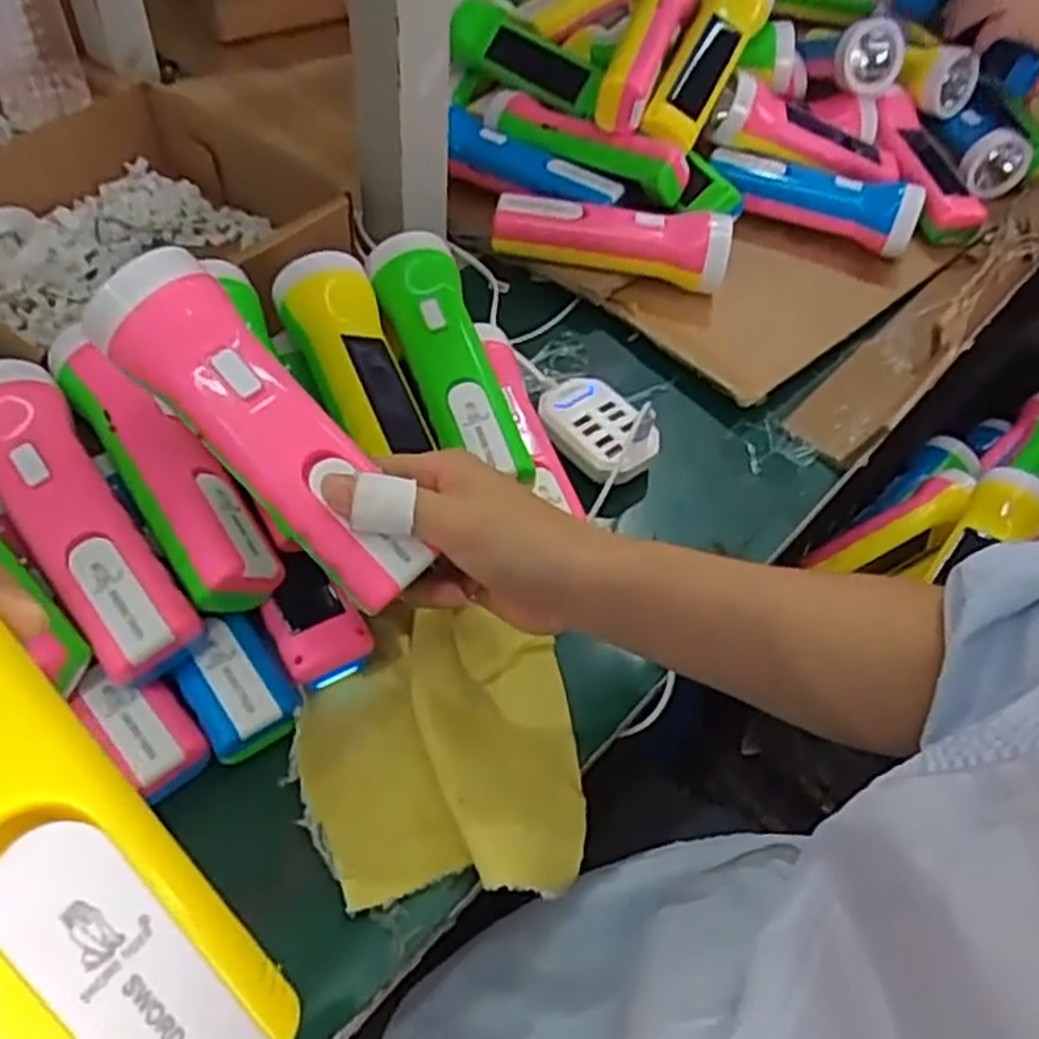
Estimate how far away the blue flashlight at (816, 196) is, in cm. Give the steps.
Edges: (711, 162), (924, 202)
True size ≈ 16.4 cm
Apparent size = √((924 − 711)² + (202 − 162)²) = 217 px
Focal length ≈ 870 px
Depth = focal length × true size ÷ apparent size = 870 × 16.4 ÷ 217 = 65.8 cm
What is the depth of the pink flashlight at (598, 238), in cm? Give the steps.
Edges: (493, 223), (730, 256)
True size ≈ 16.6 cm
Apparent size = √((730 − 493)² + (256 − 223)²) = 239 px
Depth = focal length × true size ÷ apparent size = 870 × 16.6 ÷ 239 = 60.4 cm
